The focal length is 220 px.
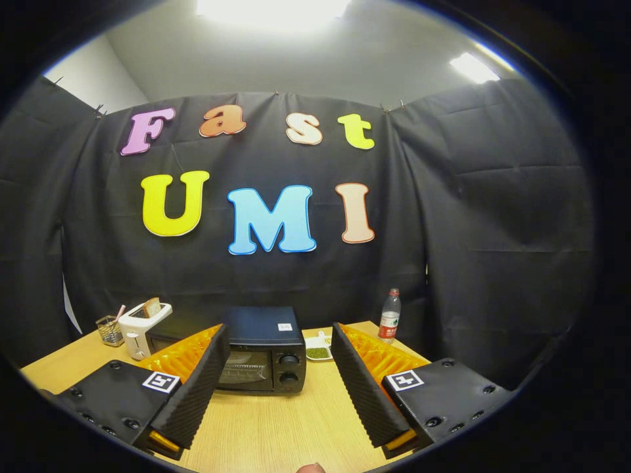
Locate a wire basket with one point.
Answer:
(110, 330)

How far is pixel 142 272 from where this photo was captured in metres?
0.686

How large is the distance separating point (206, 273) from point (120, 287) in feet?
1.469

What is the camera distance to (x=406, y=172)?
1028 mm

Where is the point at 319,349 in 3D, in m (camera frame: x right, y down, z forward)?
(0.025, 0.383, 0.562)

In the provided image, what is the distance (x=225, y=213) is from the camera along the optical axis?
2.719 ft

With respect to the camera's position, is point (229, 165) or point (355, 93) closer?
point (229, 165)

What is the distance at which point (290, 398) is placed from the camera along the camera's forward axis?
1.109 ft

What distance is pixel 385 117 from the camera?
3.840 feet

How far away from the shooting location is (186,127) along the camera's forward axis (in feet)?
2.736

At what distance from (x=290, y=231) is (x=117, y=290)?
862 millimetres

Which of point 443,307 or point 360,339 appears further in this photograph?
point 443,307

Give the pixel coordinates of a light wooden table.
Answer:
(265, 427)

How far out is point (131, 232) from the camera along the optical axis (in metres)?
0.692

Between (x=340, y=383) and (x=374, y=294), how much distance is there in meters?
0.599

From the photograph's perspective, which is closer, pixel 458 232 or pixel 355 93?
pixel 458 232

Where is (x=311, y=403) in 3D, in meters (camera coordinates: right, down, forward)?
(0.010, 0.403, 0.324)

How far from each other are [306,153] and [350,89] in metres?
0.892

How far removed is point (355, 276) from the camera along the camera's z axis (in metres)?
0.937
